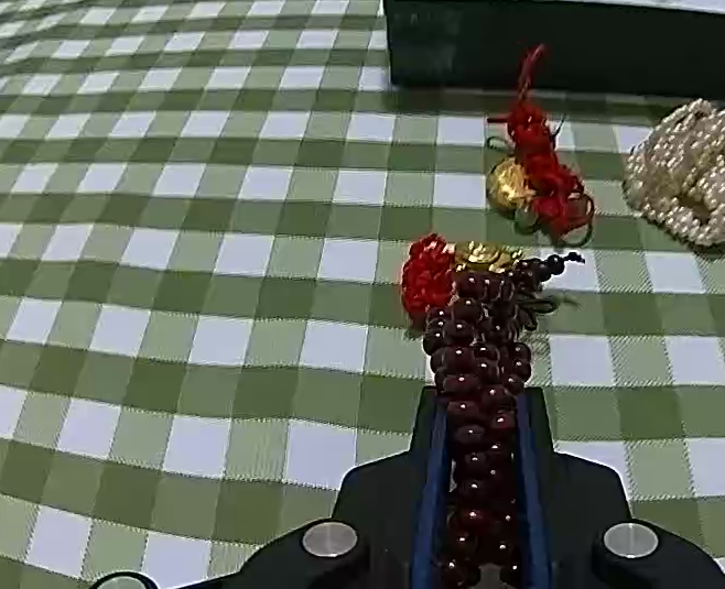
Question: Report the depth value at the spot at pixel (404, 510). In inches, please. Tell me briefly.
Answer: Close to 3.4 inches.

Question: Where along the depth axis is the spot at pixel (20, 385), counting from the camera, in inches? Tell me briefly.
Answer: 6.2 inches.

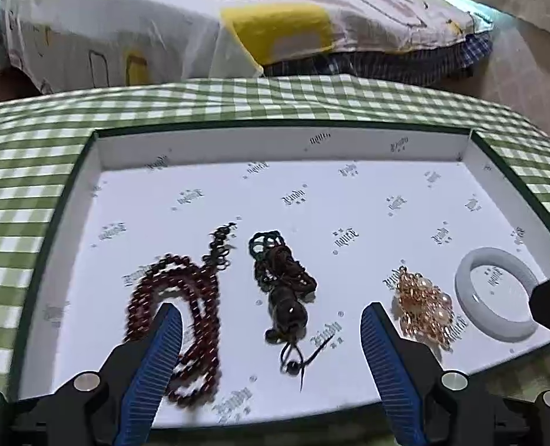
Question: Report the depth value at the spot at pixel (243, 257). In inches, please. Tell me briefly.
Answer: Close to 8.3 inches.

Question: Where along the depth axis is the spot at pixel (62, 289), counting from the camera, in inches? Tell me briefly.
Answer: 6.8 inches.

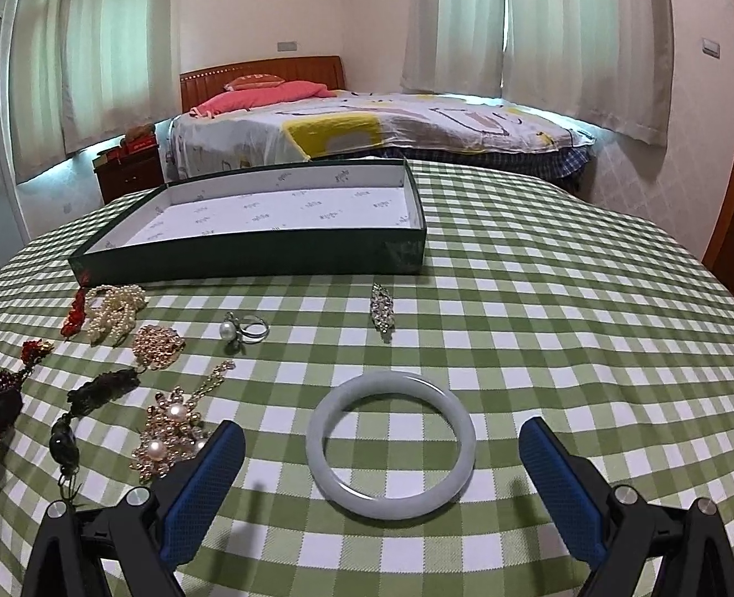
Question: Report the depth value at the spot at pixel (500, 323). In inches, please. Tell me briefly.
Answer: Close to 7.6 inches.

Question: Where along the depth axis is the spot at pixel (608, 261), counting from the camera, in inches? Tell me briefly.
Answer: 10.5 inches.

